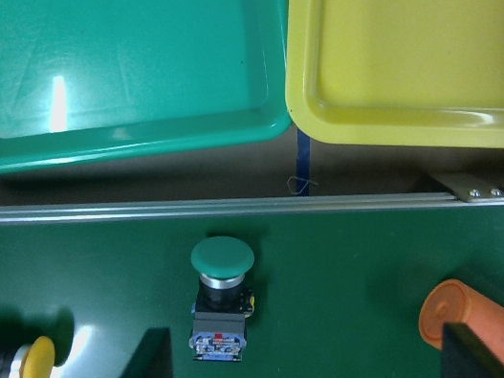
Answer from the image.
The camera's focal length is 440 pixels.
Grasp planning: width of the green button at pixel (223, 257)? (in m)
About 0.039 metres
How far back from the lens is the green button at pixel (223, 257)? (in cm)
About 27.7 centimetres
